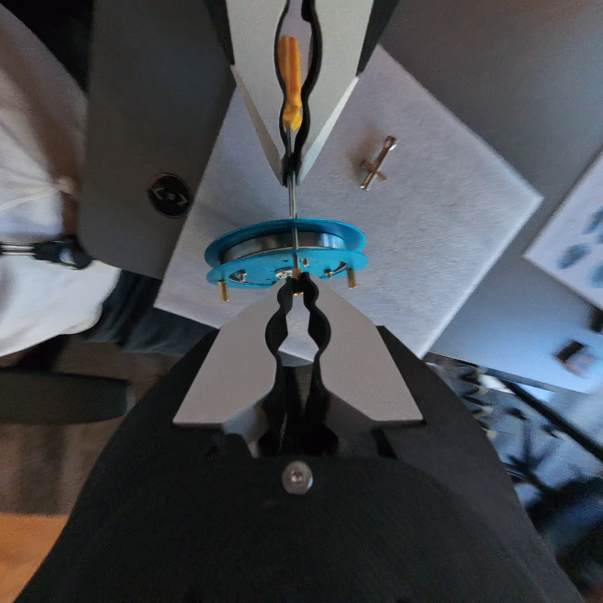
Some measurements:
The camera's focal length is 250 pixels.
### Could you check if the foam seen at (424, 228) is closer to the camera than 200 mm?
[A] Yes [B] No
B

### Is the blue assembly seen at (254, 270) or the small brass standoff seen at (296, 274) the nearer one?
[A] the blue assembly [B] the small brass standoff
B

### Distance of the point at (5, 597) relative to the blue assembly seen at (254, 270)?
[A] 4765 mm [B] 1608 mm [C] 2768 mm
C

